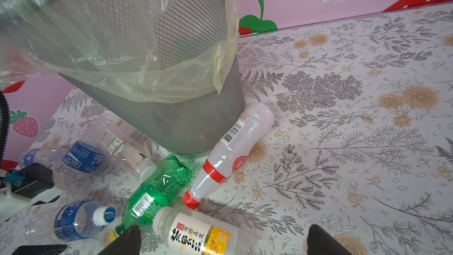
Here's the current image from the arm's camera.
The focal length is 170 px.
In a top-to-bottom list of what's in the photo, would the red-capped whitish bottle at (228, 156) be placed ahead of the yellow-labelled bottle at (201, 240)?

yes

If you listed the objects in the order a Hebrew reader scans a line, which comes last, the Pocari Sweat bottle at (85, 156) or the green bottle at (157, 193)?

the Pocari Sweat bottle

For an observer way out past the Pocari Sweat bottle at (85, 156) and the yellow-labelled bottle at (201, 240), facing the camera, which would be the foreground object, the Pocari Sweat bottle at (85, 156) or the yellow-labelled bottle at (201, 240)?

the Pocari Sweat bottle

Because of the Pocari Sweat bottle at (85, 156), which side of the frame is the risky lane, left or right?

left

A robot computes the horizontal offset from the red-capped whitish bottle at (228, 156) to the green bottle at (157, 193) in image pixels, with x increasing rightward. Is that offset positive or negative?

negative

